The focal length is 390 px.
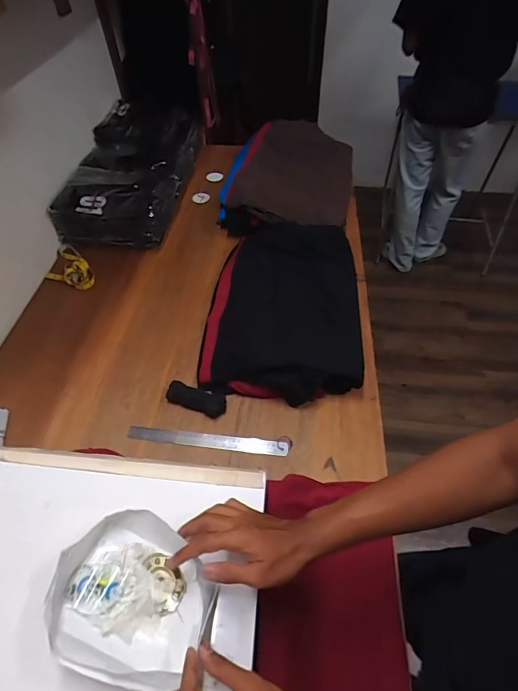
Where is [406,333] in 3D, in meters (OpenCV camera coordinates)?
(0.769, -0.061, 2.052)

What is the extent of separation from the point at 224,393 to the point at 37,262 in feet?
2.33

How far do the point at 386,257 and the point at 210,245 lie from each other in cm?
153.6

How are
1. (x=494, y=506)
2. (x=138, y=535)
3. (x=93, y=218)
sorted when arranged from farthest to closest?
1. (x=93, y=218)
2. (x=138, y=535)
3. (x=494, y=506)

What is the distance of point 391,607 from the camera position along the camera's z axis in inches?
25.53

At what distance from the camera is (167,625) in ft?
1.55

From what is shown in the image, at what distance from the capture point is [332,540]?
45.5 cm

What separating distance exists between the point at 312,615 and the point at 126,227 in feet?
3.33

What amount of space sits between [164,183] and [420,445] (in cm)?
139.0

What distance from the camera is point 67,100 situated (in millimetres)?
1152

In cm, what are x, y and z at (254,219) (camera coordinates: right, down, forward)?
(-1.4, -36.1, 113.5)

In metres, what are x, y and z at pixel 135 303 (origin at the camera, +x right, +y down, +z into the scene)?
(-0.301, -0.103, 0.966)

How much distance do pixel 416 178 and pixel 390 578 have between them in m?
1.88

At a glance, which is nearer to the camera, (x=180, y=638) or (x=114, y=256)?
(x=180, y=638)

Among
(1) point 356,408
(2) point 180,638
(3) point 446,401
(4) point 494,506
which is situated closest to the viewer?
(4) point 494,506

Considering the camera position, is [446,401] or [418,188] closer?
[446,401]

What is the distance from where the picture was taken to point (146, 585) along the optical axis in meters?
0.49

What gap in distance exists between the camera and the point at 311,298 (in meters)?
1.05

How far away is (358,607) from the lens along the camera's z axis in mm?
654

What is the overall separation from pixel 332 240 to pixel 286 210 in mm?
216

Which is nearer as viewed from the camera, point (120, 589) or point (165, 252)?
point (120, 589)

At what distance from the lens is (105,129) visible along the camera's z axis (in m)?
1.33

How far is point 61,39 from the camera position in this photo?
3.611 feet
